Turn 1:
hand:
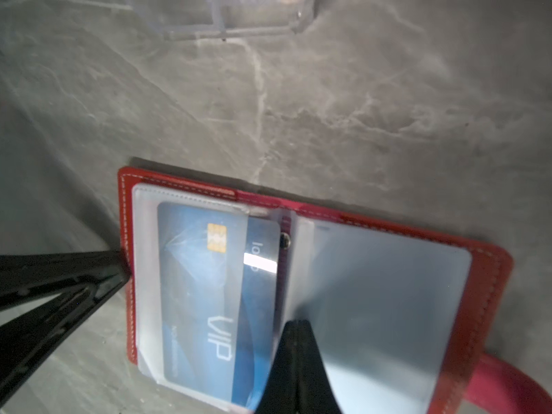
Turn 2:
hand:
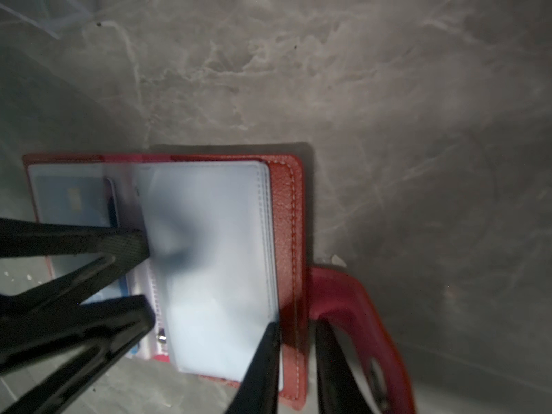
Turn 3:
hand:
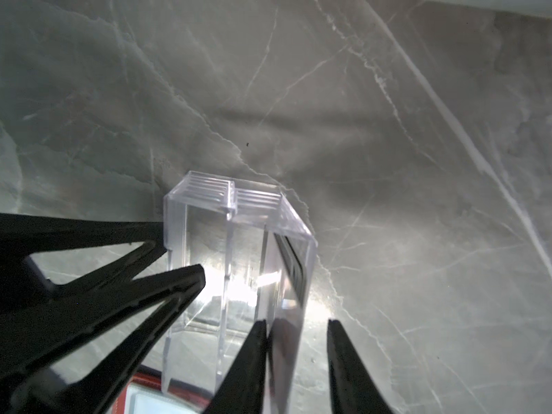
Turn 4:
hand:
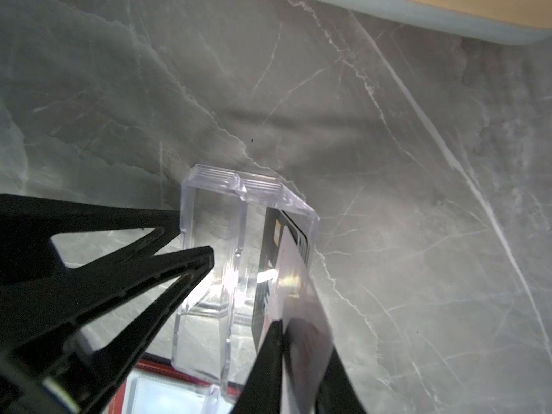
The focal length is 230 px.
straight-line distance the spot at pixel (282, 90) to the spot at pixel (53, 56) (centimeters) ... 15
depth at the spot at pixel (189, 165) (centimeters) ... 16
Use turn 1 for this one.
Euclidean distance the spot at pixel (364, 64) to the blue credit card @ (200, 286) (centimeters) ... 10
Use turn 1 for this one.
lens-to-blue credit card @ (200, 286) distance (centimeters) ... 11
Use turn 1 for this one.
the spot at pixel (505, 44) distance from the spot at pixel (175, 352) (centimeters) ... 17
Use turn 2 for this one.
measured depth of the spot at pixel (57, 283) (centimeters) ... 10
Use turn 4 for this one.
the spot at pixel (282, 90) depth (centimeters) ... 14
